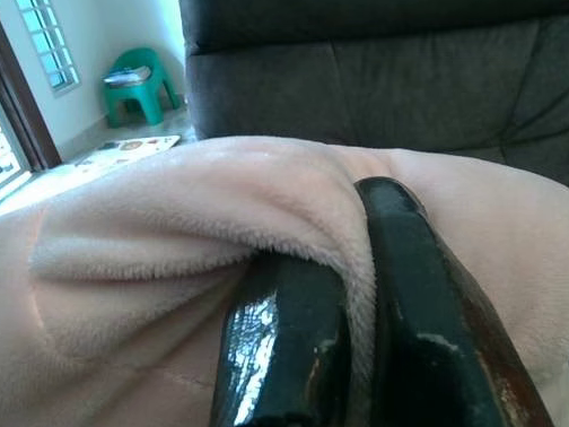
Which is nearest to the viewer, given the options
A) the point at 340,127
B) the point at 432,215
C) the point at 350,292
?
the point at 350,292

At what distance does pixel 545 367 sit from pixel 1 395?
0.092 metres

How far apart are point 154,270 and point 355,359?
0.033 m

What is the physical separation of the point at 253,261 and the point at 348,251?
0.015 meters

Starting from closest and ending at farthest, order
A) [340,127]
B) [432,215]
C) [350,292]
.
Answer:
[350,292], [432,215], [340,127]

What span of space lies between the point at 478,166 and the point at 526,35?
76.5 cm

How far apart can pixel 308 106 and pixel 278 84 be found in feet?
0.222

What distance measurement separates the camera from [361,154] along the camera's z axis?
0.113 meters

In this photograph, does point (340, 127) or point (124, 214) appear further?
point (340, 127)

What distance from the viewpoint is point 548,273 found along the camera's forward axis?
82 millimetres

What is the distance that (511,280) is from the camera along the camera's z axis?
0.082m

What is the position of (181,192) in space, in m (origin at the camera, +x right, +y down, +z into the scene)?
(-0.016, -0.003, 0.071)

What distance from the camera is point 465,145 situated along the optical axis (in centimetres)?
75.6

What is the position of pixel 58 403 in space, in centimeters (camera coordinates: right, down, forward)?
(-4.0, 3.3, 7.8)

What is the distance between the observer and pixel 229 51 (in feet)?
2.679

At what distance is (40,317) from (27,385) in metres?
0.012

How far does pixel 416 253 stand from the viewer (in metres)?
0.064

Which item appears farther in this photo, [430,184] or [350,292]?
[430,184]

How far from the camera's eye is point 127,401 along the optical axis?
0.261 ft

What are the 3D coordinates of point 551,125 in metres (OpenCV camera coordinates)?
(0.436, -0.143, 0.751)

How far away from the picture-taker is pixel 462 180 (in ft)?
0.327

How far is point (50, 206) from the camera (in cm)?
8.6

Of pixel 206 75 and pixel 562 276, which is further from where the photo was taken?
pixel 206 75
